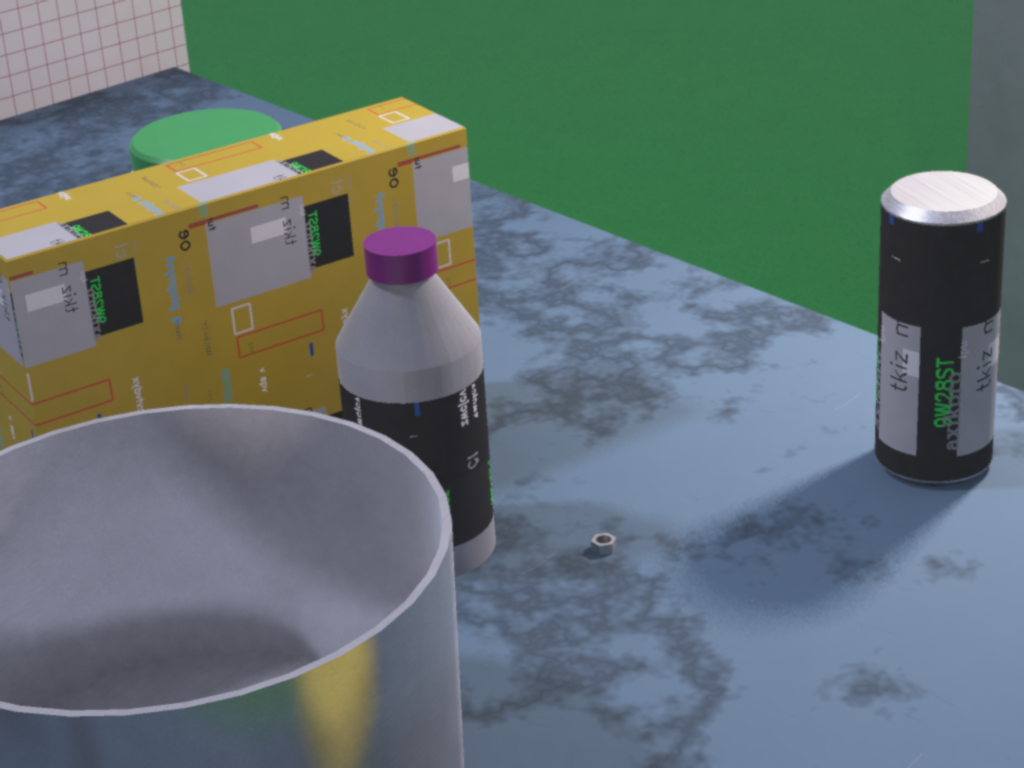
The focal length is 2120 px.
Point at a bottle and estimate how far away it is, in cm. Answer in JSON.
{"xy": [422, 379], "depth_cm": 86.3}
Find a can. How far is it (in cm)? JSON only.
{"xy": [938, 326], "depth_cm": 91.3}
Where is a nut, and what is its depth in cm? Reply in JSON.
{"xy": [603, 544], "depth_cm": 91.6}
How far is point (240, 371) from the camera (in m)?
0.932
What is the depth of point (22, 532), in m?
0.805
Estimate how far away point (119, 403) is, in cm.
90.3
